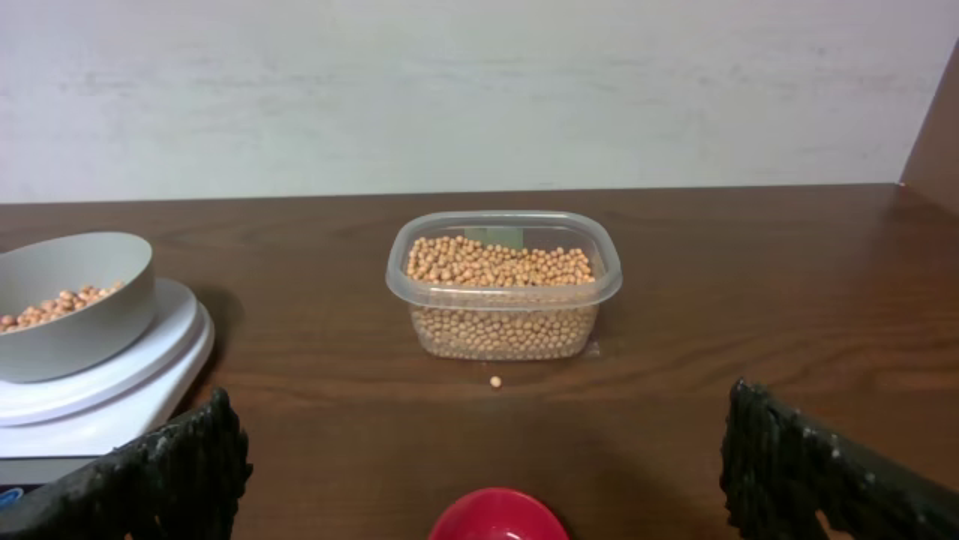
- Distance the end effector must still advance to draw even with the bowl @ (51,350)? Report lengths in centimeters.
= 15.1
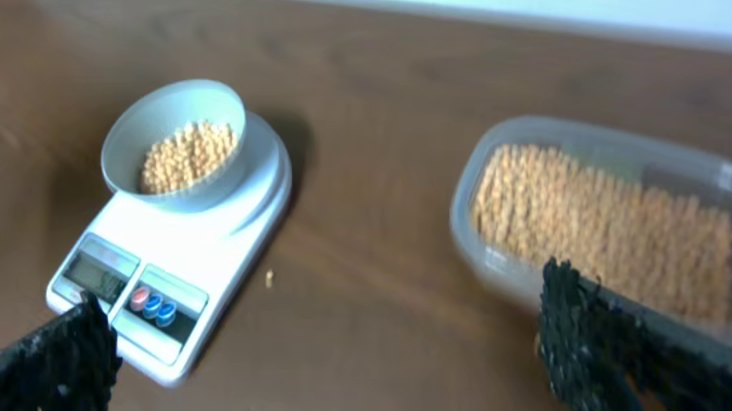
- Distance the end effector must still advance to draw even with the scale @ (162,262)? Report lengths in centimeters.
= 20.9
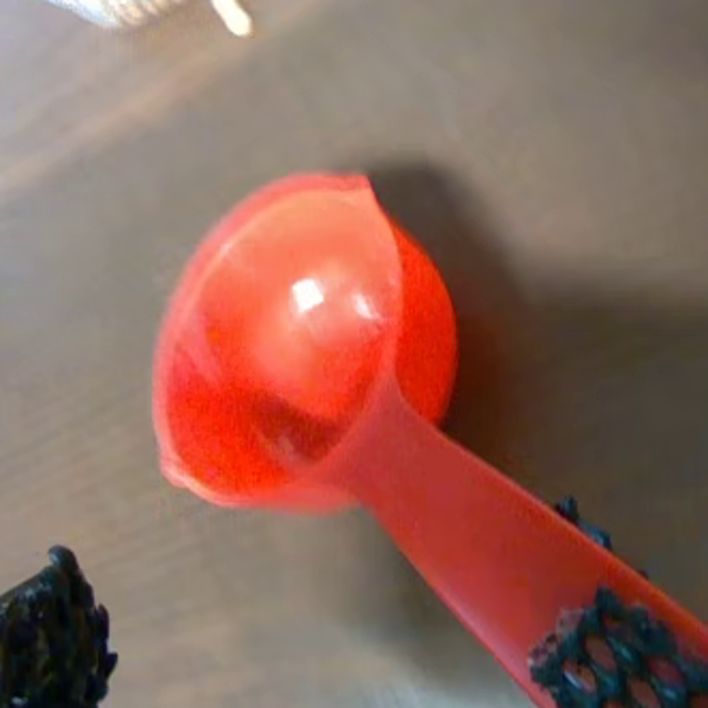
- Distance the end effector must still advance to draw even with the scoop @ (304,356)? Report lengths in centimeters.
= 6.5
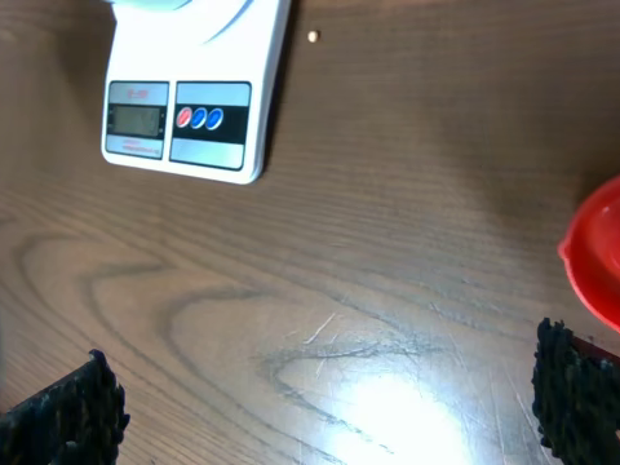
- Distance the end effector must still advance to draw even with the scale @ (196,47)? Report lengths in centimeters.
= 22.9
